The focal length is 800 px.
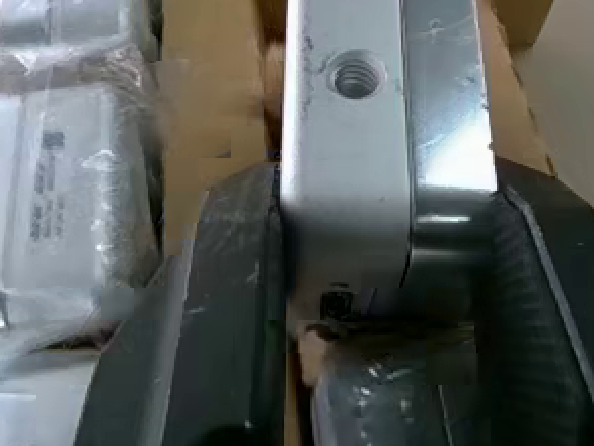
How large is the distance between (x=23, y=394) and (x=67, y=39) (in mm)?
58

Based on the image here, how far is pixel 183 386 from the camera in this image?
6.5 centimetres

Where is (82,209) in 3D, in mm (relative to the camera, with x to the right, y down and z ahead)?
(-28, -2, 106)

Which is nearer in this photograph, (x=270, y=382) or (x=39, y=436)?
(x=270, y=382)

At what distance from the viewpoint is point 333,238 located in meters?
0.09

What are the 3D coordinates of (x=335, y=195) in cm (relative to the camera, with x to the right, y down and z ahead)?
(0.4, -0.3, 8.3)

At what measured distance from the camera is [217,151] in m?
0.13

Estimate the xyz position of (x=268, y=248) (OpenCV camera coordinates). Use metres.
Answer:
(-0.003, 0.002, 0.078)

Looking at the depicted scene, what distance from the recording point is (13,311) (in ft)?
0.32

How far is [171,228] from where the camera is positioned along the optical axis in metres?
0.12

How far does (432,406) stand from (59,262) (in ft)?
0.16

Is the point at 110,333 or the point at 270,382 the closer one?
the point at 270,382

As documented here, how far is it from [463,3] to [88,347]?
0.202ft

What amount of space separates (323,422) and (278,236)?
2.4 centimetres

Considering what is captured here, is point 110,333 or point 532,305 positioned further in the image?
point 110,333

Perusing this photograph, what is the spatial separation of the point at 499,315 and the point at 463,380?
0.01 m

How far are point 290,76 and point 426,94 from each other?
16mm

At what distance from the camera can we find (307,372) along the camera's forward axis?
0.10 metres

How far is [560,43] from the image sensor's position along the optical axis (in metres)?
0.19

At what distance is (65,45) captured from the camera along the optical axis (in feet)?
0.41

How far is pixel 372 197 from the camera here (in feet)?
0.27
